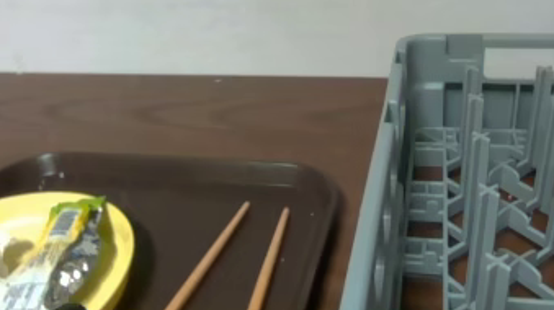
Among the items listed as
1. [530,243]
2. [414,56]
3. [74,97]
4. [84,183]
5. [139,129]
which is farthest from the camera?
[74,97]

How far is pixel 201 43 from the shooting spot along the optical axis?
0.642m

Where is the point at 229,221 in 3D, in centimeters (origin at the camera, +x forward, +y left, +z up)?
(39.7, 3.3, -4.9)

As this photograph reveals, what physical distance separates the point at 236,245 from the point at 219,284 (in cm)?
3.7

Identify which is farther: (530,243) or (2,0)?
(2,0)

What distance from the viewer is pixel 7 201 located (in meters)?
0.422

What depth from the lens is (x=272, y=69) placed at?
633 millimetres

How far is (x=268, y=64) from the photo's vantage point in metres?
0.630

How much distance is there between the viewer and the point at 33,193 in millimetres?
468

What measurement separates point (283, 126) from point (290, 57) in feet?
0.416

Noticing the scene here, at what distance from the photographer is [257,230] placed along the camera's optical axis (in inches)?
15.09

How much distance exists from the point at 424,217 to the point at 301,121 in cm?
20.3

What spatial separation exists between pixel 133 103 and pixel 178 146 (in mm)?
126

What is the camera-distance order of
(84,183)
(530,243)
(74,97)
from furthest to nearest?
(74,97) > (84,183) > (530,243)

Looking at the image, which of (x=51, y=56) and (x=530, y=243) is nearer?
(x=530, y=243)

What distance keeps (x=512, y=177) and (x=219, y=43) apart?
15.10 inches

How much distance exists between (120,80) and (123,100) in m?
0.061

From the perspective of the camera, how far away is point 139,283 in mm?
355

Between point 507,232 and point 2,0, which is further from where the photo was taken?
point 2,0

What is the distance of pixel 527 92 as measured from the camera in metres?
0.422

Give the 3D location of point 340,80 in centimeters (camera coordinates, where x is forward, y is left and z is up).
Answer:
(60.6, -7.4, 8.5)

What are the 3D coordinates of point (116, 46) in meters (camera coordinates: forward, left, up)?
(0.677, 0.193, 0.133)

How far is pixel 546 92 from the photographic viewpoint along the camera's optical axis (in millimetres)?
403
